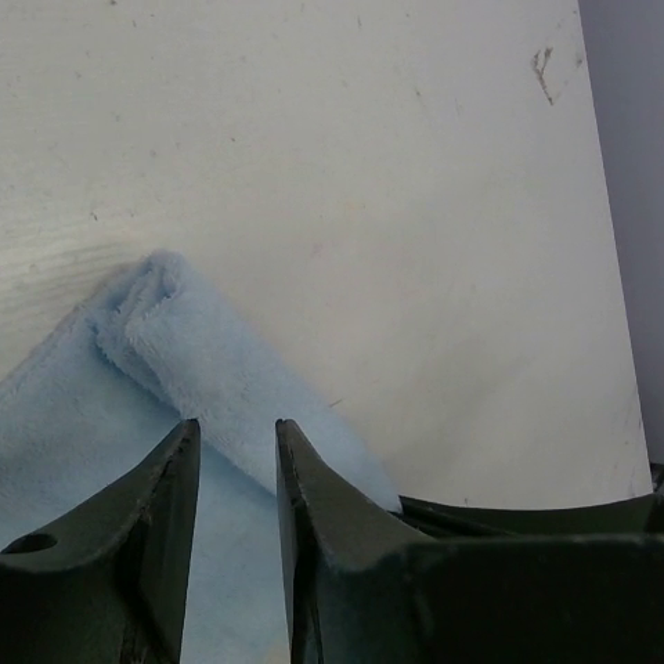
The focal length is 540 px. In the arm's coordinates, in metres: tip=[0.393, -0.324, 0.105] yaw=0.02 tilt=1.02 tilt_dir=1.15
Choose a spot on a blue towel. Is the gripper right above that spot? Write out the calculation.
Blue towel: at (157, 352)
Going straight down, the gripper lands at: (119, 402)
Gap right in the picture ≈ 0.005 m
Gap up in the picture ≈ 0.021 m
Picture right, in the arm's axes = (cos(yaw), sin(yaw)) = (cos(0.02), sin(0.02)) = (1.000, 0.020)
Picture up, in the arm's axes = (-sin(yaw), cos(yaw)) = (-0.020, 1.000)
Move = gap right · picture right + gap up · picture up = 0.005 · (1.000, 0.020) + 0.021 · (-0.020, 1.000) = (0.005, 0.021) m
Target = tip + move = (0.393, -0.324) + (0.005, 0.021) = (0.398, -0.303) m
Length of the move = √(0.005² + 0.021²) = 0.022 m
Lined up (within 0.02 m)? 0.022 ≥ 0.02, so no
